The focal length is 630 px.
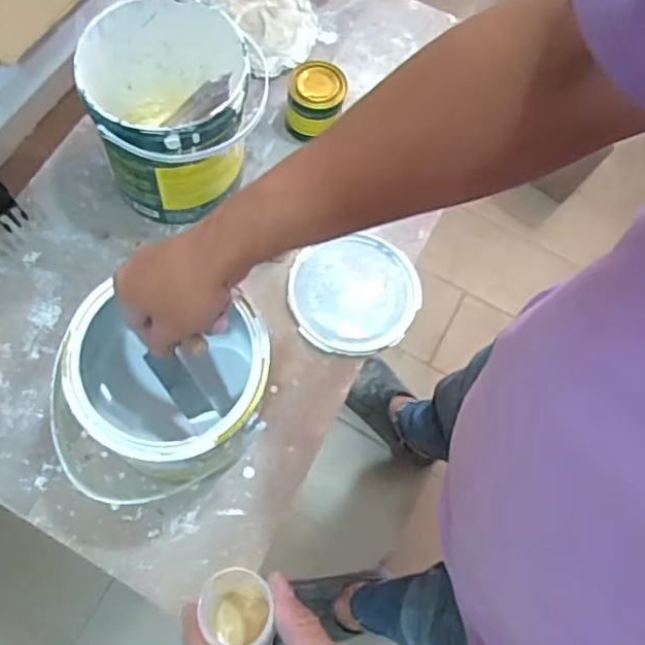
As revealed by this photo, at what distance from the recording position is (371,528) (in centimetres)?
129.3

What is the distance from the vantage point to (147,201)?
0.71 meters

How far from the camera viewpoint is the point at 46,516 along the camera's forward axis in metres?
0.64

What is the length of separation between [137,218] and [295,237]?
0.41 m

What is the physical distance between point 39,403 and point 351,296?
0.37 metres

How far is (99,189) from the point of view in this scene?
76.9cm

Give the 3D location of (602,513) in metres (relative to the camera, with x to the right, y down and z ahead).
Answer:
(0.107, 0.073, 0.261)

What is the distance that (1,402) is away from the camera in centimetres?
66.9

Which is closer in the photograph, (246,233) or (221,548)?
(246,233)

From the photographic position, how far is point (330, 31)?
0.89 meters

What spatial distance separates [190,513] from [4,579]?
764 mm

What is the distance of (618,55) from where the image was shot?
287 millimetres

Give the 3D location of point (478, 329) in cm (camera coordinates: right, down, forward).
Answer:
(36.0, 1.2, 151.7)

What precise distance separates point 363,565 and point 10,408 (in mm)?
812

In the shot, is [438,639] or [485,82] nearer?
[485,82]

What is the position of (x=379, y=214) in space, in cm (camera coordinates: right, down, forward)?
(3.6, -6.9, 40.3)

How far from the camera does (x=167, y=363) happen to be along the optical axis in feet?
1.74

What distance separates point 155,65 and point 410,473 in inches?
37.18

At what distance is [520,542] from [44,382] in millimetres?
537

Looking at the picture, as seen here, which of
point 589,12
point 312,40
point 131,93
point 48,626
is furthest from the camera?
point 48,626

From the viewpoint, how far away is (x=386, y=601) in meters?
1.07

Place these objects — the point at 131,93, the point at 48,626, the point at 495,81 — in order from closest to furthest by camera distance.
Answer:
the point at 495,81
the point at 131,93
the point at 48,626

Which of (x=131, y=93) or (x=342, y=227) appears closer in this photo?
(x=342, y=227)
